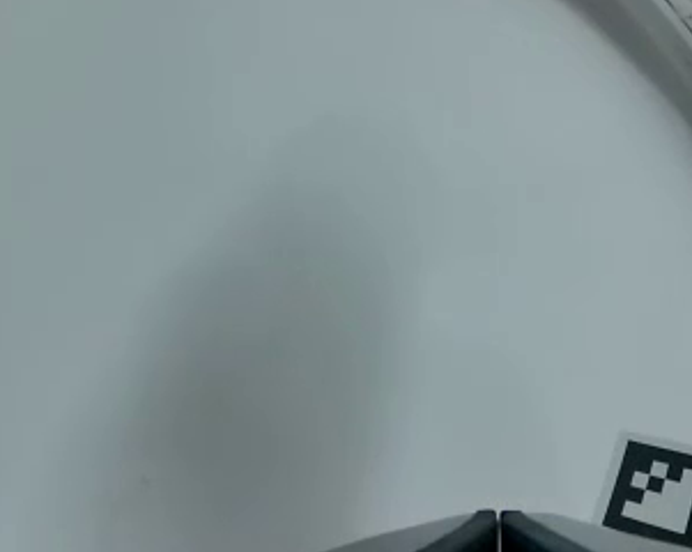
Is the point at (683, 116) further away from the camera than the point at (598, 313)?
Yes.
what is distance of the point at (272, 484) to the camera
Roughly 31.7 centimetres.
i need the depth for the point at (189, 484)
Somewhere near 30.0 centimetres.
What distance separates the point at (189, 484) from the point at (228, 95)?
Best guess: 42.7 centimetres.
The point at (571, 132) is how far from the camera?
62.2 centimetres.
is the point at (228, 95) behind the point at (398, 357) depth-wise
Yes.
What distance separates the point at (598, 313) from the point at (272, 484)?
Best guess: 55.6 centimetres.
